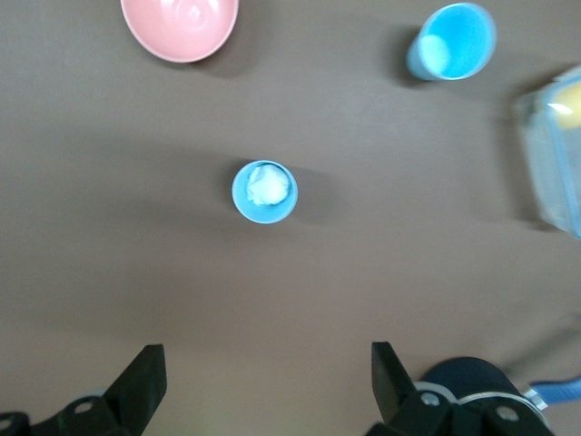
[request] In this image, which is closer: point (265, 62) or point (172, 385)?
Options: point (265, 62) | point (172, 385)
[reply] point (265, 62)
